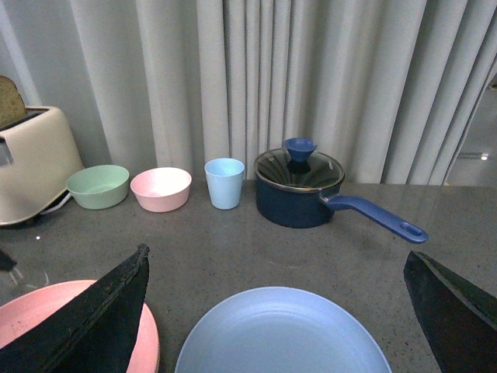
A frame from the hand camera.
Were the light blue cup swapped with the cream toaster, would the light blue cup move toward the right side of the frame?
No
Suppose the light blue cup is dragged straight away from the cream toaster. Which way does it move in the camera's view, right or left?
Right
